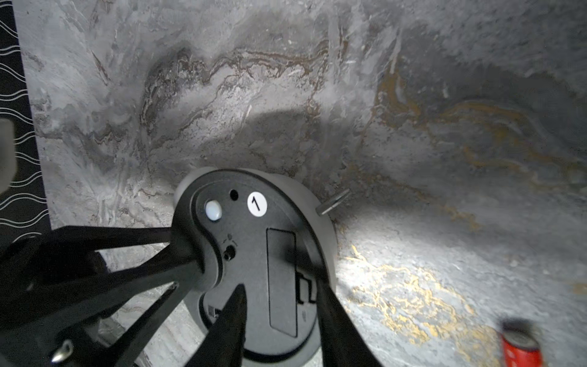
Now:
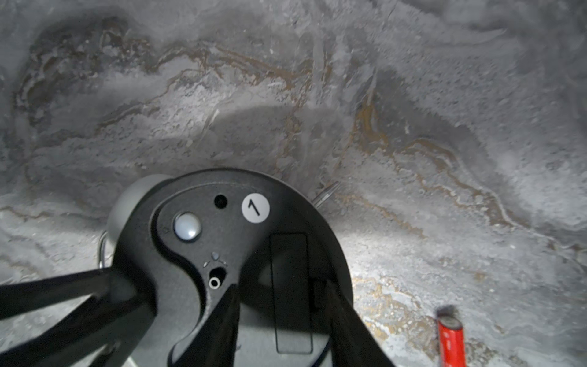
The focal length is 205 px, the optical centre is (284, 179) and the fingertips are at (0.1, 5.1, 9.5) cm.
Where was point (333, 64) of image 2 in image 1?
[349, 38]
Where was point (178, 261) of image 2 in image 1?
[206, 234]
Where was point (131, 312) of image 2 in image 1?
[184, 264]
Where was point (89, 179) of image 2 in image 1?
[176, 169]
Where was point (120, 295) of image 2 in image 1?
[177, 250]
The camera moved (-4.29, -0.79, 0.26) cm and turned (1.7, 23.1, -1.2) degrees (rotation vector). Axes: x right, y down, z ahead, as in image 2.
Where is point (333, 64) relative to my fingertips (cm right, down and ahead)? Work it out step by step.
In image 1: (349, 38)
Lens distortion: small
With the camera's turn undone = (349, 38) rotated by (-1.7, -23.1, 1.2) degrees = (267, 53)
Disparity in x = 267 - 333 = -66 px
Pixels from centre = 267 - 284 = -17 px
Depth = (focal length * move right - pixels from centre * move ahead) / disparity = (205 * (-4.29) - (-17) * 0.26) / (-66) = (-879.45 - (-4.42)) / (-66) = -875.03 / (-66) = 13.3 cm
Right of the camera ~ 3.2 cm
Down from the camera ~ -6.9 cm
From the fingertips = (right, down, depth) - fingertips = (3.2, -6.9, 13.3) - (0.1, 5.1, 9.5) = (3.1, -12.0, 3.8) cm
Between the fingers? no
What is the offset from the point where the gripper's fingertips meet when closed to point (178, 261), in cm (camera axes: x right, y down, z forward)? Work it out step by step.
In image 1: (206, 234)
Lens distortion: small
With the camera's turn undone = (206, 234) rotated by (-1.7, -23.1, 1.2) degrees = (83, 255)
Disparity in x = 83 - 178 = -95 px
Pixels from centre = 83 - 284 = -201 px
Depth = (focal length * move right - pixels from centre * move ahead) / disparity = (205 * (-4.29) - (-201) * 0.26) / (-95) = (-879.45 - (-52.26)) / (-95) = -827.19 / (-95) = 8.7 cm
Right of the camera ~ -4.5 cm
Down from the camera ~ 3.2 cm
From the fingertips = (right, down, depth) - fingertips = (-4.5, 3.2, 8.7) - (0.1, 5.1, 9.5) = (-4.6, -1.9, -0.8) cm
Between the fingers? no
